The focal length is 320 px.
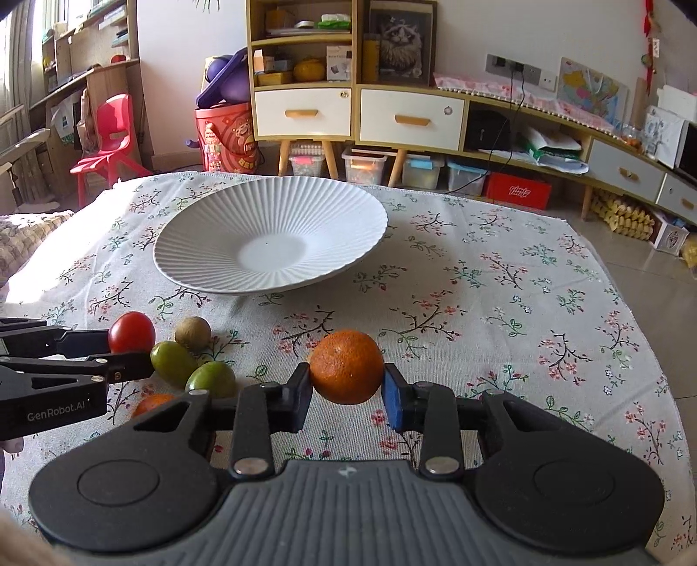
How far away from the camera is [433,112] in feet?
3.113

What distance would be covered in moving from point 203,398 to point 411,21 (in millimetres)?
1393

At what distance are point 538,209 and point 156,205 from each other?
51.28 inches

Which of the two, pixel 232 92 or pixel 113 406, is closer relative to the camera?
pixel 113 406

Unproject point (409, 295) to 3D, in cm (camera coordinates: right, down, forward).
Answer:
(5.2, -0.1, 26.5)

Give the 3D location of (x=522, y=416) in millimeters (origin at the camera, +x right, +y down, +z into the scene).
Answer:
(48, 33, 74)

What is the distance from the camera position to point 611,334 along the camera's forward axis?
228 mm

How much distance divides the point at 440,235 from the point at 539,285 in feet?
0.397

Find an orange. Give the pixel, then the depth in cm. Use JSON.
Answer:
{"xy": [346, 367], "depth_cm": 12.6}

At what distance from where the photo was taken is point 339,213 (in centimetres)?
31.2

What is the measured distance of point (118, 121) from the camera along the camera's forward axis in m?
1.045

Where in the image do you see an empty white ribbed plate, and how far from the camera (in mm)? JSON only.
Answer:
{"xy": [196, 244], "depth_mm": 276}

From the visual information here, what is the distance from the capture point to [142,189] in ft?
1.341

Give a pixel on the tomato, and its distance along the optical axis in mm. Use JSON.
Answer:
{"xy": [132, 332], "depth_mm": 176}

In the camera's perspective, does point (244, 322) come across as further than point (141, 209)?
No

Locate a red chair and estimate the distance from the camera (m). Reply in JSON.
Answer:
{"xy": [109, 139], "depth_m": 1.109}

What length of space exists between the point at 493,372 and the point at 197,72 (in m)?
1.654

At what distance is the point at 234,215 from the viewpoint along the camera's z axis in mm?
320

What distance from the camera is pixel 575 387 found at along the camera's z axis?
7.47 inches

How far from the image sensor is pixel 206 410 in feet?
0.261

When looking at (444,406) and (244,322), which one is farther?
(244,322)
